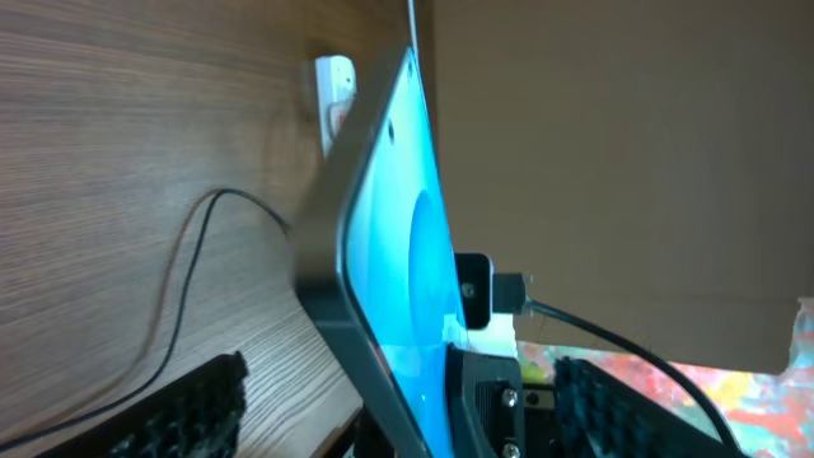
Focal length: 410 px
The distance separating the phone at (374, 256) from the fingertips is 4.0 centimeters.
